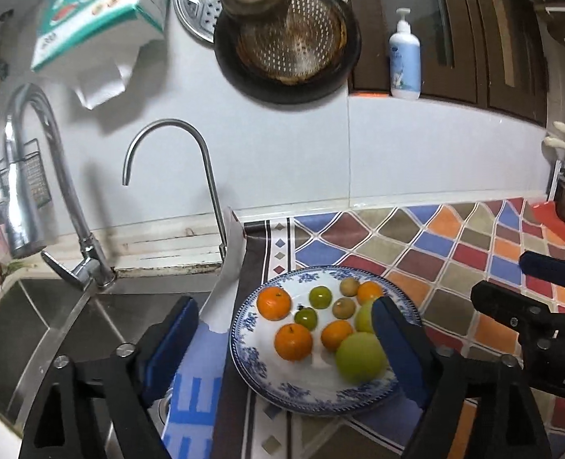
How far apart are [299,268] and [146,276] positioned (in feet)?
0.94

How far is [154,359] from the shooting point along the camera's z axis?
0.07 meters

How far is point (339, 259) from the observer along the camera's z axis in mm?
395

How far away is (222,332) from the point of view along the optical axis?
286 millimetres

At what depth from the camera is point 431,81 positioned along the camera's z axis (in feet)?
1.34

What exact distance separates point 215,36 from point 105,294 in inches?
19.23

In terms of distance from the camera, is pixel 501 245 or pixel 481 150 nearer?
pixel 501 245

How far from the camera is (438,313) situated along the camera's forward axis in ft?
0.87

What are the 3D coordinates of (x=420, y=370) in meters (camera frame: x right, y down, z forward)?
(0.046, 0.047, 0.066)

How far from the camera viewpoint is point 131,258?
457 millimetres

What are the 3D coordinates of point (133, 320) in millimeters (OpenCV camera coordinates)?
(-237, 144, 332)

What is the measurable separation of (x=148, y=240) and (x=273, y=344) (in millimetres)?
349

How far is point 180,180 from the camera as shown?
0.43m

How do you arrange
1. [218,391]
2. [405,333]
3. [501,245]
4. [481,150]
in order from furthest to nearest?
[481,150]
[501,245]
[218,391]
[405,333]

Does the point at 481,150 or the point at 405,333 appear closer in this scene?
the point at 405,333

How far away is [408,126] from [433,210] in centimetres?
17.2

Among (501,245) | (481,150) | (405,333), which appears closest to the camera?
(405,333)

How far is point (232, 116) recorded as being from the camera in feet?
1.25

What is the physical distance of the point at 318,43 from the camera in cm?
29.0

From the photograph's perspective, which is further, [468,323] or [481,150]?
[481,150]

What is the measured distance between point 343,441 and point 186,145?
461 mm

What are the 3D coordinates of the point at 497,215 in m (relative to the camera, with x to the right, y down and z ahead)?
(0.507, -0.035, 0.436)

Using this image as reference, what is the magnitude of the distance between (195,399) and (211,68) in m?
0.46
